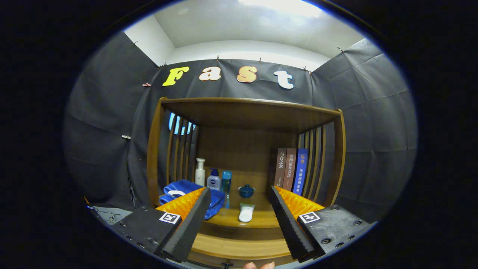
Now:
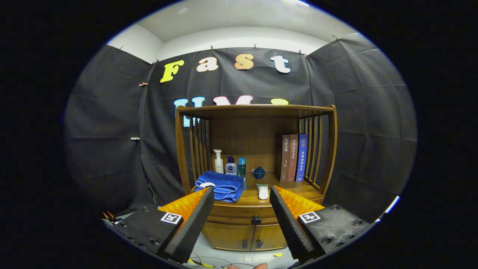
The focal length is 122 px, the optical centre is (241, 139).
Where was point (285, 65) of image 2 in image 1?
[289, 81]
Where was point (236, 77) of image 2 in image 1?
[237, 89]
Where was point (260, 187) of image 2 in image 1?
[244, 207]
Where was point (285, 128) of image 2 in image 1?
[282, 144]
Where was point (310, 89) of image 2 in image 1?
hidden
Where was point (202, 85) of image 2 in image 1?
[201, 94]
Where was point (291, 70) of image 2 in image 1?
[294, 86]
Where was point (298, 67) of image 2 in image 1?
[302, 84]
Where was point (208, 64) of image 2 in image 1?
[212, 73]
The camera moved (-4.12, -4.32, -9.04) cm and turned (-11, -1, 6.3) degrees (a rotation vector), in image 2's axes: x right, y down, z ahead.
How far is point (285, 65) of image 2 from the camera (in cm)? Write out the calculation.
Match in image 1: (289, 81)
Lens distortion: too large to triangulate
Estimated depth ~ 100.5 cm
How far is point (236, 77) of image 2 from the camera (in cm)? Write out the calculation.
Match in image 1: (237, 89)
Lens distortion: too large to triangulate
Estimated depth ~ 101.0 cm
